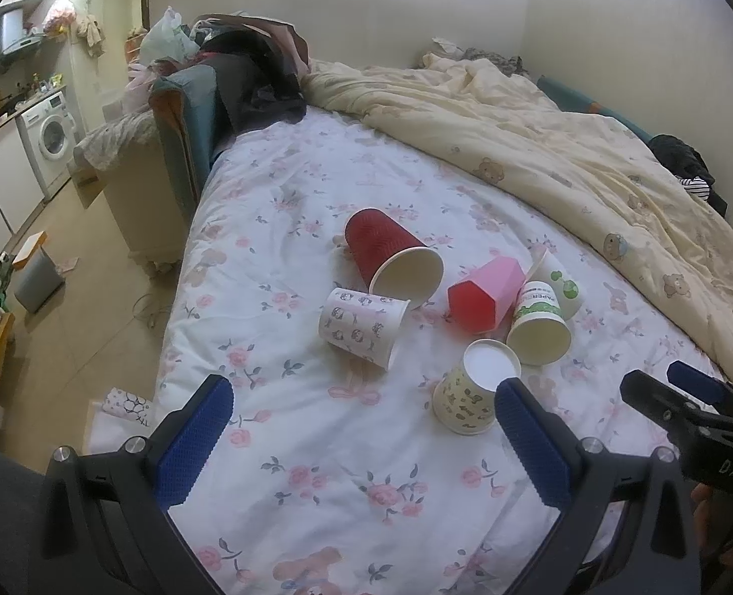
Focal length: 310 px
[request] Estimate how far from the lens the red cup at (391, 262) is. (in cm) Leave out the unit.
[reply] 29.3
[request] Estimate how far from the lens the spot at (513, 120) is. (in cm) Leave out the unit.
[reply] 75.5
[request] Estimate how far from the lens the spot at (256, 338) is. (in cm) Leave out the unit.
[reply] 29.9
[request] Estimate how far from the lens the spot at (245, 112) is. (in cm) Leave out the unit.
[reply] 74.7
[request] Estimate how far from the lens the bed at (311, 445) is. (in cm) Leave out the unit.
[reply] 23.4
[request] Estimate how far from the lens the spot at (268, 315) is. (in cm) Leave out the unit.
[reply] 32.1
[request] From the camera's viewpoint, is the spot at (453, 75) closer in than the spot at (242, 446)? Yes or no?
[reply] no
